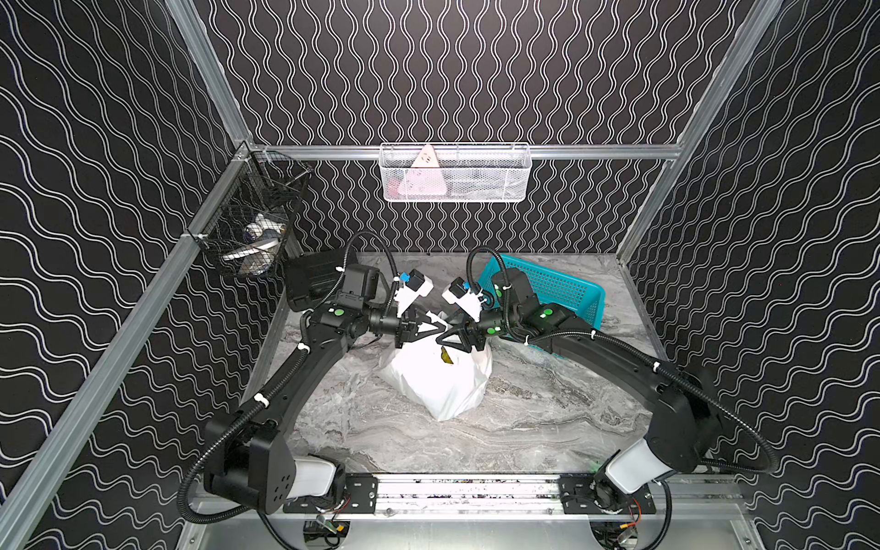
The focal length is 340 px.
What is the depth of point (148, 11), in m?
0.639
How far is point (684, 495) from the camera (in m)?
0.773
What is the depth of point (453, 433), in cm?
84.7
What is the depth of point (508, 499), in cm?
76.2
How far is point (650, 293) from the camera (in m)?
1.117
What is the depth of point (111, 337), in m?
0.562
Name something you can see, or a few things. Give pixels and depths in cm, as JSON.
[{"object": "pink triangular card", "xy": [425, 176], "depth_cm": 90.5}, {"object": "black wire mesh basket", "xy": [245, 228], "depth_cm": 85.8}, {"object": "aluminium base rail", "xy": [398, 497], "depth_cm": 77.0}]
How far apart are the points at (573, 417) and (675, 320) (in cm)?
43.0
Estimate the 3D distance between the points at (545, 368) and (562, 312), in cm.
40.1
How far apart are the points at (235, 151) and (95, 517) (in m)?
0.813
